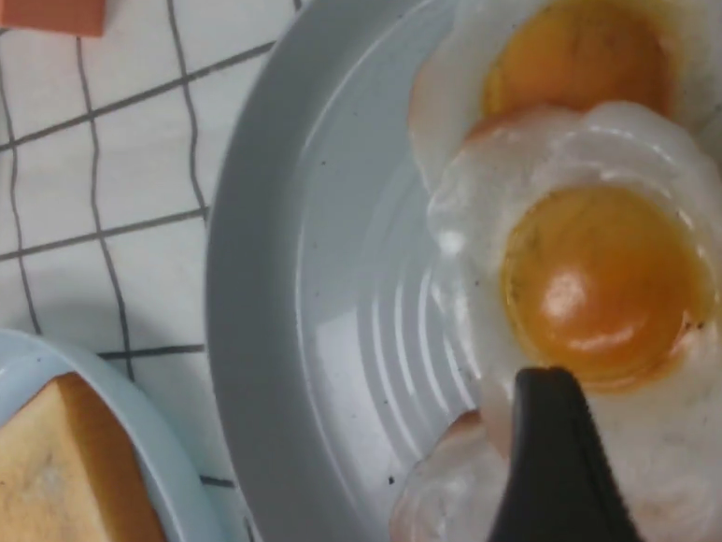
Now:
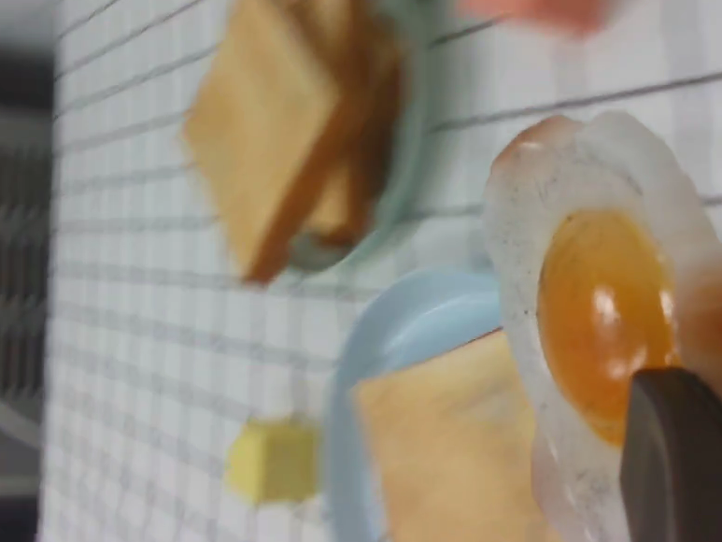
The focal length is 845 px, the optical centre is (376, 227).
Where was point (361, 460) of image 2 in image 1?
out of view
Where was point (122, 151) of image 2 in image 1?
out of view
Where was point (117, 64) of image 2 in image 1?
out of view
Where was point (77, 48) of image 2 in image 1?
out of view
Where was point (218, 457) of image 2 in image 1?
out of view
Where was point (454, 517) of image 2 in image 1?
out of view
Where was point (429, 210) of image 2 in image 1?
out of view
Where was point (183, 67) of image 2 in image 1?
out of view
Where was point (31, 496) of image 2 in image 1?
out of view
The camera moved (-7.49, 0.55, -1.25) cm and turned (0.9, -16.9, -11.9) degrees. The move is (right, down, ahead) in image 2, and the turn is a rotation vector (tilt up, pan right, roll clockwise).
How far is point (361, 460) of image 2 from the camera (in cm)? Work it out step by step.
Same point in image 1: out of view, so can't triangulate
Depth ~ 39.8 cm
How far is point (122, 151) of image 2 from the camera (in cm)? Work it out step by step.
Same point in image 1: out of view, so can't triangulate
Depth ~ 68.8 cm
